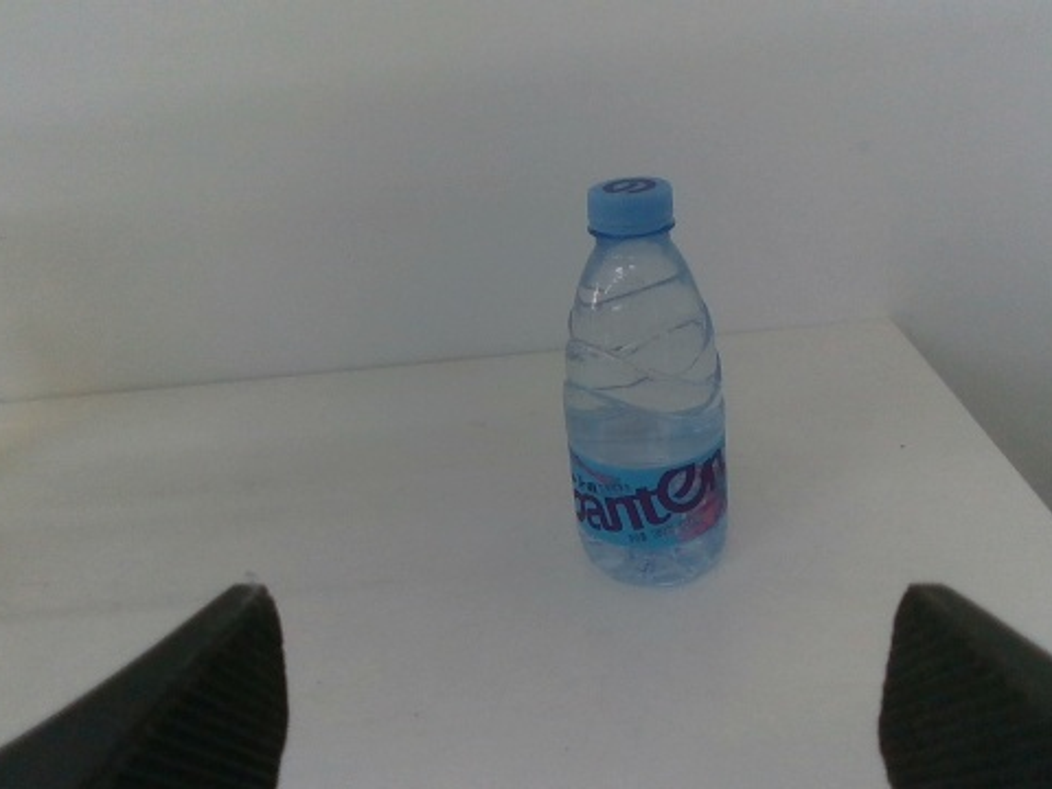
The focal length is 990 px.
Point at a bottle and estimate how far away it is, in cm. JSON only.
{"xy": [643, 393], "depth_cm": 37.1}
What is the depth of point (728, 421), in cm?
53.7
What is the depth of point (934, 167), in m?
0.588
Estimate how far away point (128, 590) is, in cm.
45.2
